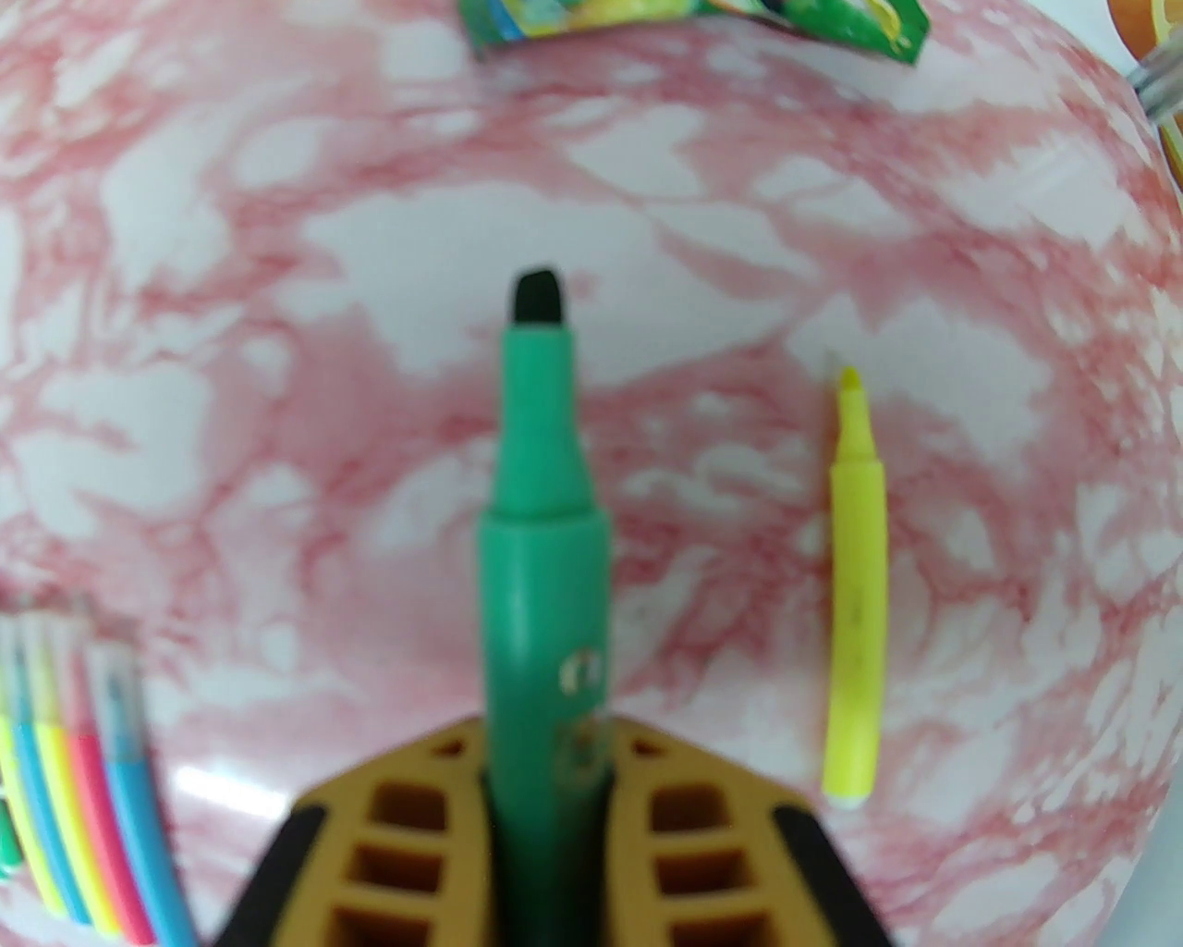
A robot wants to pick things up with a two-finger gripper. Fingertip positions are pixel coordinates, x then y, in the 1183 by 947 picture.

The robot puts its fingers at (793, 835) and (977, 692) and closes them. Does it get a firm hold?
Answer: No

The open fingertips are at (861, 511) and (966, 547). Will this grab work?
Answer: No

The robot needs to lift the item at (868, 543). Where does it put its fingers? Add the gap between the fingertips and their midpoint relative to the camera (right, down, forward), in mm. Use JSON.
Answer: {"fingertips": [[792, 602], [899, 587]], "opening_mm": 35, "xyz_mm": [78, 39, 147]}

